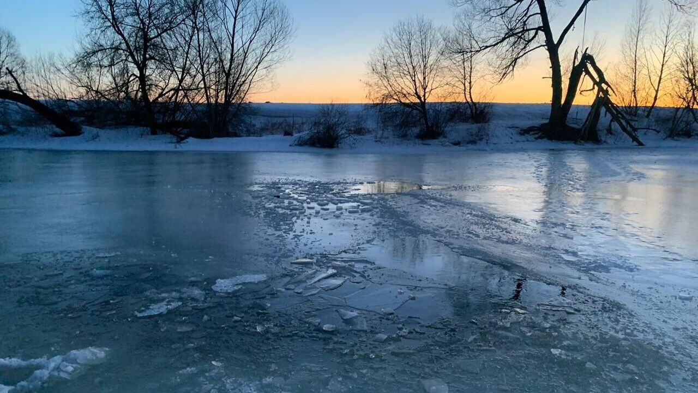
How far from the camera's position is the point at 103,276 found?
4.64 metres

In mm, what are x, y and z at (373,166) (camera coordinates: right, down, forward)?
(857, -1069, 16344)

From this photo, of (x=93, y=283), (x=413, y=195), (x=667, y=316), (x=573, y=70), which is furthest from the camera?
(x=573, y=70)

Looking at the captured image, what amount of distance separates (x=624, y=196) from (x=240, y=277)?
819cm

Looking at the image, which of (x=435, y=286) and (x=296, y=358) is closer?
(x=296, y=358)

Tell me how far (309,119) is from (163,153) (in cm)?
2005

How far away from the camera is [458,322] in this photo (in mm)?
3664

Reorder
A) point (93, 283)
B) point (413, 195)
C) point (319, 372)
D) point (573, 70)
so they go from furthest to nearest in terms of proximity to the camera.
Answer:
point (573, 70) → point (413, 195) → point (93, 283) → point (319, 372)

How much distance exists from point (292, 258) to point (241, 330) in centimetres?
176

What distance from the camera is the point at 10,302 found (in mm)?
3984

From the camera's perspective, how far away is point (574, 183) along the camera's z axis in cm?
1131

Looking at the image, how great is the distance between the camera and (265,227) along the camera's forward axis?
6645 millimetres

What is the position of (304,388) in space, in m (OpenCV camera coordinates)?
(-0.27, 1.15, 2.78)

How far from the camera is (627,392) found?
2729 mm

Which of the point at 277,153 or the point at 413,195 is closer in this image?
the point at 413,195

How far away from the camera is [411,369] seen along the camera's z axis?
9.78 feet

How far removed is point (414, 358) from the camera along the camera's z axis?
3.11m

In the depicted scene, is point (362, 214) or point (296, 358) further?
point (362, 214)

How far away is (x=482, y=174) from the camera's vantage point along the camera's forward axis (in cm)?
1324

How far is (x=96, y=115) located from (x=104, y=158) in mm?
11687

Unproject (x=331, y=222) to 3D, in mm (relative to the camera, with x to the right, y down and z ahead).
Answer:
(-268, 391, 6992)

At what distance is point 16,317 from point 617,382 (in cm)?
439

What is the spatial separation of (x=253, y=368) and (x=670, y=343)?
2.94m
